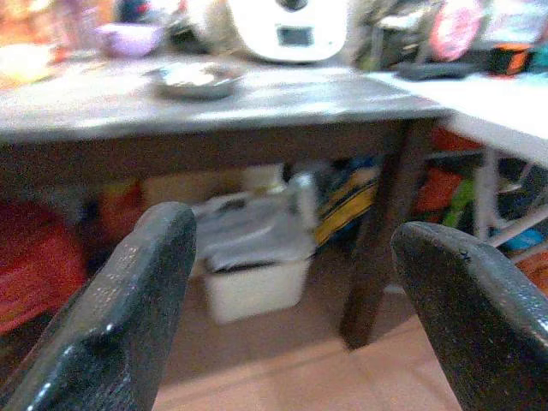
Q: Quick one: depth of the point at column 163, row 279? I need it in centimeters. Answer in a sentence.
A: The estimated depth of the point at column 163, row 279 from the camera is 7.3 cm.
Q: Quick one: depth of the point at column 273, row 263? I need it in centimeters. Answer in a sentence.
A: The estimated depth of the point at column 273, row 263 from the camera is 100.5 cm.
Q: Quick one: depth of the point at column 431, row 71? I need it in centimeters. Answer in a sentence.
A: The estimated depth of the point at column 431, row 71 from the camera is 84.7 cm.
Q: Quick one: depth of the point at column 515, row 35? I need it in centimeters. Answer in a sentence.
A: The estimated depth of the point at column 515, row 35 from the camera is 102.8 cm.
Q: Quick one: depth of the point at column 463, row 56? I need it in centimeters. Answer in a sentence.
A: The estimated depth of the point at column 463, row 56 from the camera is 101.6 cm.
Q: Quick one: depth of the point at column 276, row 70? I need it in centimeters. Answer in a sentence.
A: The estimated depth of the point at column 276, row 70 from the camera is 82.0 cm.
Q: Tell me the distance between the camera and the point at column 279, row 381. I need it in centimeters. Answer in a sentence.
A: Looking through the camera, the point at column 279, row 381 is about 91.9 cm away.
